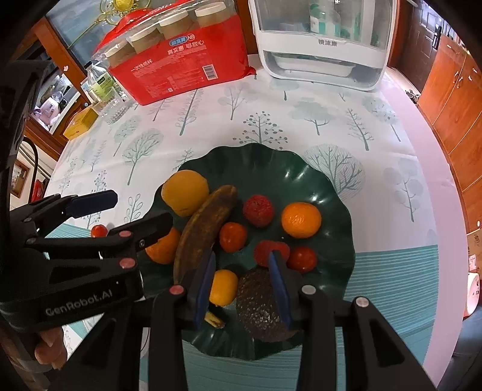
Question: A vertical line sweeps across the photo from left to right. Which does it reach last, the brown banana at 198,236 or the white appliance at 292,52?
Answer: The white appliance.

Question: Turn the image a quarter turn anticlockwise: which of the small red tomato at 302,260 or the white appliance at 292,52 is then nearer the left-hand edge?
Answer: The white appliance.

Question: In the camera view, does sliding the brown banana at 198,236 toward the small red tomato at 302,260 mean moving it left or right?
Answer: Right.

